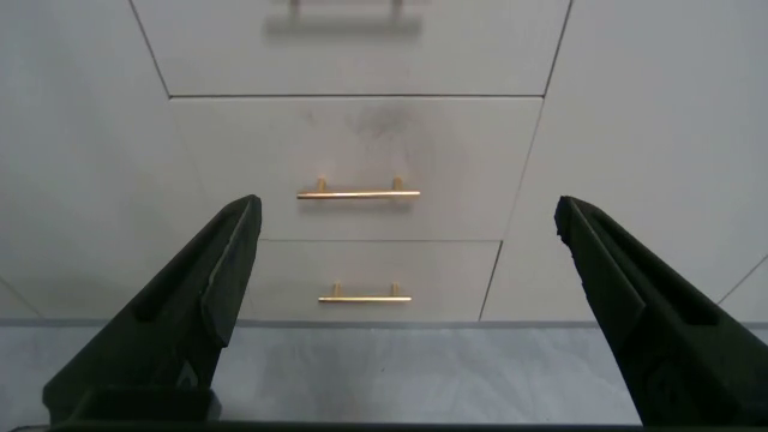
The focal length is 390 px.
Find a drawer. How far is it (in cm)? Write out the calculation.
Pixel: (441, 47)
Opposite edges: (151, 47), (556, 47)
Size in pixels = 556 - 151 = 405 px
True size: about 37.5 cm
Distance from the camera = focal length * true size / size in pixels = 390 * 37.5 / 405 = 36.1 cm
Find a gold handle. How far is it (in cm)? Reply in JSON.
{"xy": [337, 299], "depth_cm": 66.5}
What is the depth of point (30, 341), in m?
0.80
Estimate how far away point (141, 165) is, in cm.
47.1
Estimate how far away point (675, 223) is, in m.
0.54
